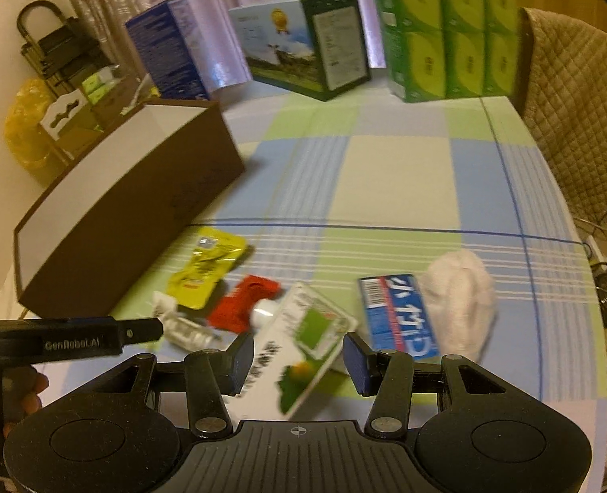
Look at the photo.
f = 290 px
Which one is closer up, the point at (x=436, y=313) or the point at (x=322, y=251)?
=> point at (x=436, y=313)
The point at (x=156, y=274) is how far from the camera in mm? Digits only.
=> 348
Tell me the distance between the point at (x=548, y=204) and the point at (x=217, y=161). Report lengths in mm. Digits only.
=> 432
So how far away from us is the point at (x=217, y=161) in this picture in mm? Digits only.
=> 380
